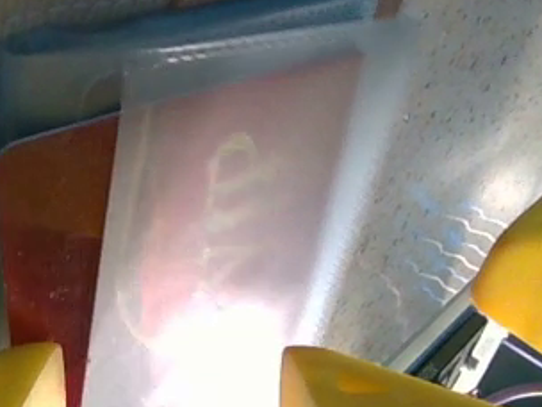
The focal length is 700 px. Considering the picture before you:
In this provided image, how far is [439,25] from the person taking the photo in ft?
0.572

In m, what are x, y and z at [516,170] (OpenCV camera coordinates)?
(0.114, -0.017, 0.349)

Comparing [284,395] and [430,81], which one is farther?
[430,81]

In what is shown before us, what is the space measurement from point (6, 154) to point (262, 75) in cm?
4.0

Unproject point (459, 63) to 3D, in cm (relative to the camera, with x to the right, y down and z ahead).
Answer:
(5.2, -3.9, 20.0)

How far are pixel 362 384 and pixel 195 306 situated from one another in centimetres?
3.8

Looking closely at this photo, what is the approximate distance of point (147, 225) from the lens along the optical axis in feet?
0.301

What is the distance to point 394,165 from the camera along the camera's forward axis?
202mm

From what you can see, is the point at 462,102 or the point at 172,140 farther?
the point at 462,102

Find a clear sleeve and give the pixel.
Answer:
(232, 234)

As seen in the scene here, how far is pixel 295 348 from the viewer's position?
0.297ft

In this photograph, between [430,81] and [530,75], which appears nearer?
[430,81]

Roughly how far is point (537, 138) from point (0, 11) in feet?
1.072

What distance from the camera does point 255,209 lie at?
112mm

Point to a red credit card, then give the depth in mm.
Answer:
(45, 234), 78 mm

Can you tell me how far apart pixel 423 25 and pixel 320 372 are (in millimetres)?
106

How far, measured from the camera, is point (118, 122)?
0.079 m

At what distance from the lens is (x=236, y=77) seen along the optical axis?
0.092 m

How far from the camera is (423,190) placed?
0.240 metres
